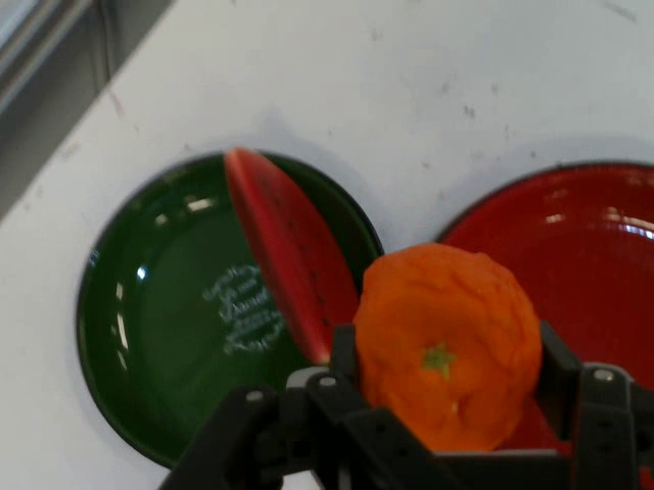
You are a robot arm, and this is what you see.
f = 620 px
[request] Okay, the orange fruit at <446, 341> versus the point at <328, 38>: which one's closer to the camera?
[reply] The orange fruit at <446, 341>, by the look of it.
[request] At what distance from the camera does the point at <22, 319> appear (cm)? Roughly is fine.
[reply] The depth is 48 cm.
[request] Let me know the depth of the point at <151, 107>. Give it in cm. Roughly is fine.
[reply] Roughly 50 cm.
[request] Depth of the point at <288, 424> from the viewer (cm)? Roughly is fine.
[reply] About 13 cm.
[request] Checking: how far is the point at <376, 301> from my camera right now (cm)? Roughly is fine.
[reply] Roughly 17 cm from the viewpoint.
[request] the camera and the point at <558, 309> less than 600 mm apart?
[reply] yes
